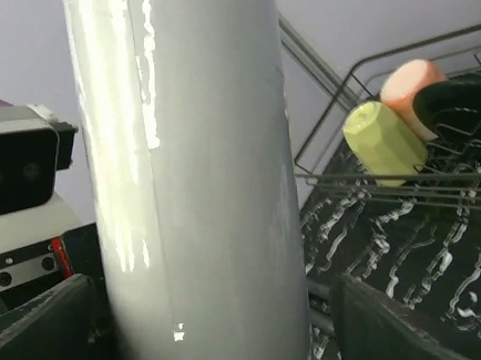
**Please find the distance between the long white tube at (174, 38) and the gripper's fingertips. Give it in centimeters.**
approximately 7.9 centimeters

